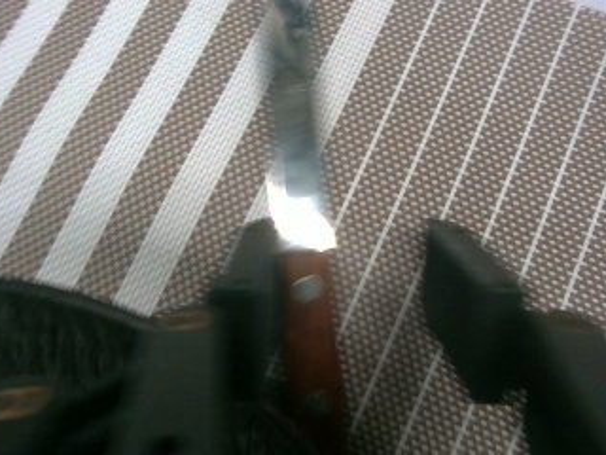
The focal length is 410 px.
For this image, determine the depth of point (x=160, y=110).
12 cm
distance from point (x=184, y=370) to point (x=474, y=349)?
5 cm
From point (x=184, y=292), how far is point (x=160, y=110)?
5 cm
